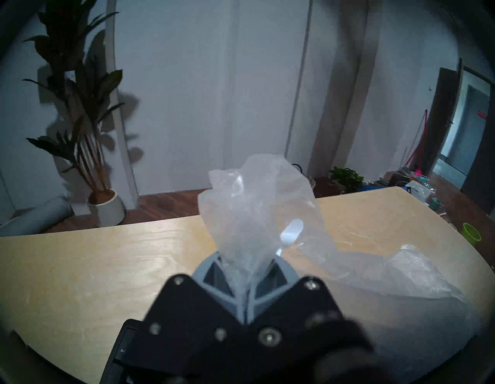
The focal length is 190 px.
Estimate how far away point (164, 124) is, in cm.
139.5
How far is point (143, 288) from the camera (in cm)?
22.8
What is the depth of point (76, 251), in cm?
25.6
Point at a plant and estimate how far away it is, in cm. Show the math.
Pixel: (346, 176)
Edges: (334, 167), (358, 187)
Apparent size = √((358 - 334)² + (187 - 167)²) = 31 px
Physical size ≈ 30.5 cm
Distance from the camera = focal length · physical size / apparent size = 190 · 30.5 / 31 = 186.9 cm
